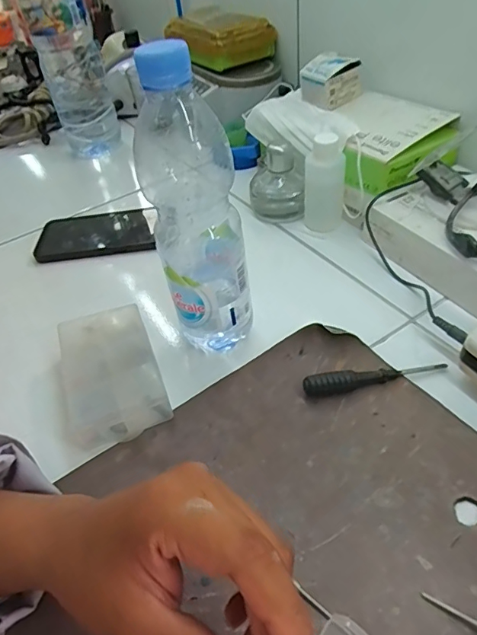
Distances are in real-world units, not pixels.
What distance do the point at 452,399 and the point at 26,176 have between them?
0.80 m

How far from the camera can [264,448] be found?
345 mm

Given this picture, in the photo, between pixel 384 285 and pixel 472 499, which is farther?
pixel 384 285

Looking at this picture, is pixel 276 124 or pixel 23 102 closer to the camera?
pixel 276 124

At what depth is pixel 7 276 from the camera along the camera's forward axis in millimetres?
548

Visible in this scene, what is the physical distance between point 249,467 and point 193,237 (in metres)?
0.19

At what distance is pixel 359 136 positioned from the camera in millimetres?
498

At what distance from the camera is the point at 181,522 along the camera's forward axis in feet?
0.58

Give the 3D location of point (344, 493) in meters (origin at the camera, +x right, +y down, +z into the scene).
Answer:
(0.072, 0.120, 0.313)

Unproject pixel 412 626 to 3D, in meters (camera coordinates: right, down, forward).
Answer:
(0.096, 0.171, 0.255)

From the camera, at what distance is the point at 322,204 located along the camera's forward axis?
0.52m

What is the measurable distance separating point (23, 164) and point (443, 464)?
0.82 metres

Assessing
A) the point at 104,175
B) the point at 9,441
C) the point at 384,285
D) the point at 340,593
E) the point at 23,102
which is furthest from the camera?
the point at 23,102

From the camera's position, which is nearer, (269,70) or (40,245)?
(40,245)

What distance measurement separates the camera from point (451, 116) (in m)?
0.48

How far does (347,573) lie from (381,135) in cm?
42.0

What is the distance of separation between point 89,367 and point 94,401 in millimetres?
40

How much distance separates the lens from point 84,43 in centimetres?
63.6

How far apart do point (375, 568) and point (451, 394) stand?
0.496 ft

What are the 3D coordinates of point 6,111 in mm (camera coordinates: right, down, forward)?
(-452, -402, 900)

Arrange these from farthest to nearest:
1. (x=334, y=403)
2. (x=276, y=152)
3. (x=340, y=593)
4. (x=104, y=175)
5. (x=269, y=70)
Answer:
(x=104, y=175) → (x=269, y=70) → (x=276, y=152) → (x=334, y=403) → (x=340, y=593)

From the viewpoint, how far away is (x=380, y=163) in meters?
0.47

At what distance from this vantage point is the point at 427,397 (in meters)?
0.36
